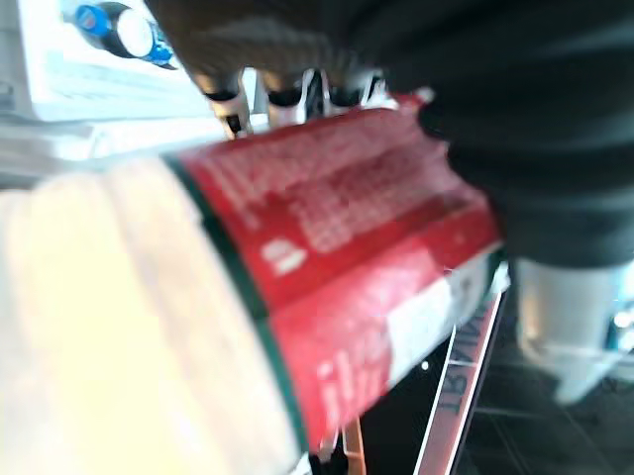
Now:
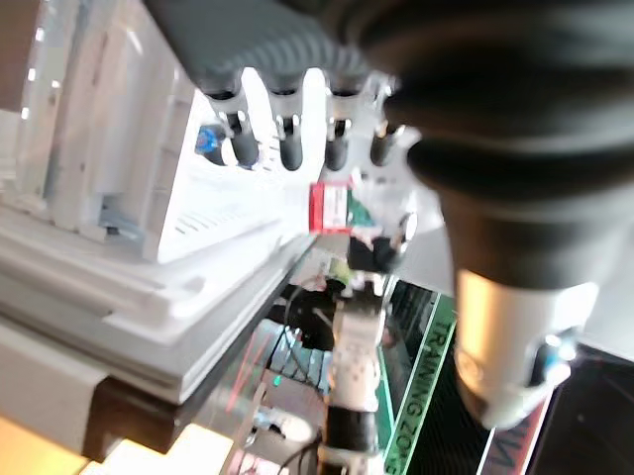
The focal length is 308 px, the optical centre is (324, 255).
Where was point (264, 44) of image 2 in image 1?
moved
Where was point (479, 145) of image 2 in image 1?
on the gripper
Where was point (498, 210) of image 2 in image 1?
on the gripper
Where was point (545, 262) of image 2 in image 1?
on the gripper
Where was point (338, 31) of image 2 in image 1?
on the gripper
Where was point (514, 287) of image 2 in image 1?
on the gripper
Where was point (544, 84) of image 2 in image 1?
on the gripper
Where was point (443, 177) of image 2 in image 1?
on the gripper
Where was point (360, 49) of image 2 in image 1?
on the gripper
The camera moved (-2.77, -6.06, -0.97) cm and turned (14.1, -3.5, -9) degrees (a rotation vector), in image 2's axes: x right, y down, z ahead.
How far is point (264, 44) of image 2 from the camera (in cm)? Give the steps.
Match in image 1: it moved, so can't triangulate
Estimated depth ≈ 7.9 cm
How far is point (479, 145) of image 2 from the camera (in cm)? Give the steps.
Match in image 1: it moves with the camera, so can't triangulate
Estimated depth ≈ 6.1 cm
